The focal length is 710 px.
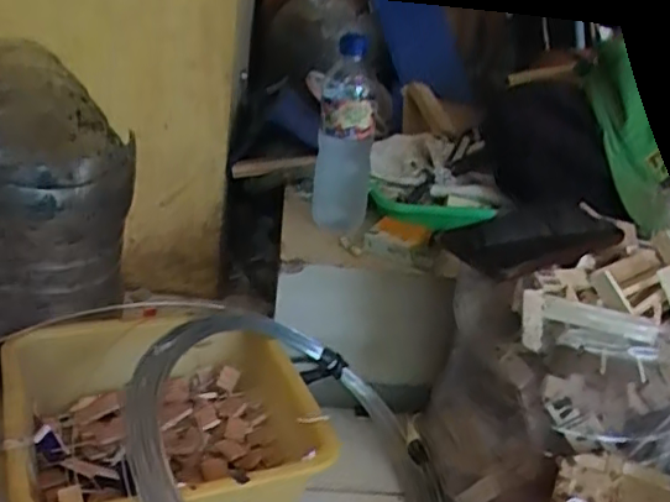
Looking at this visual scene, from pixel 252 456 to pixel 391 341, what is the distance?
240mm

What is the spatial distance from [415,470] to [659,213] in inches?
17.91

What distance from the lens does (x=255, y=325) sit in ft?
2.51

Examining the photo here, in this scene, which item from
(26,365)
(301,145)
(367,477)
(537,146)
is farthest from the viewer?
(301,145)

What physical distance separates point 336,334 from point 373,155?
12.16 inches

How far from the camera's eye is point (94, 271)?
75.1cm

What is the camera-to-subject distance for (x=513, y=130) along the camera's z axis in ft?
2.92

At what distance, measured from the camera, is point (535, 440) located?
630 millimetres

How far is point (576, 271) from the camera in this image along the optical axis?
2.085 feet

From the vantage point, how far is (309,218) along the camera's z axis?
2.983ft

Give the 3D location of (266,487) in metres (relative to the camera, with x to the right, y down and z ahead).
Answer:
(-0.058, 0.199, 0.601)

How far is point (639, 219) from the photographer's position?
2.930 feet

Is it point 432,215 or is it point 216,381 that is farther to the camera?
point 432,215

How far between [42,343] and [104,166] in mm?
184

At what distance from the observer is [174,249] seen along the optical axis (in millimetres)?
1049

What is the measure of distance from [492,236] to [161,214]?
1.541 feet

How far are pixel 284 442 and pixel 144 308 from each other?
21.0 cm

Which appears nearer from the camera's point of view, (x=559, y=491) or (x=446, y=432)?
(x=559, y=491)

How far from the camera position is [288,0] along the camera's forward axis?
4.644 feet

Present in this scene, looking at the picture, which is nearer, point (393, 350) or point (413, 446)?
point (413, 446)

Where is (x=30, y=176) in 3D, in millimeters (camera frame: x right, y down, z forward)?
(-285, -70, 669)

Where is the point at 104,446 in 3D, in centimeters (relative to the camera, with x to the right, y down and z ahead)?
(-21.9, 18.6, 67.9)

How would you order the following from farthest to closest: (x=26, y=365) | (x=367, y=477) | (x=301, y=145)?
(x=301, y=145) → (x=367, y=477) → (x=26, y=365)
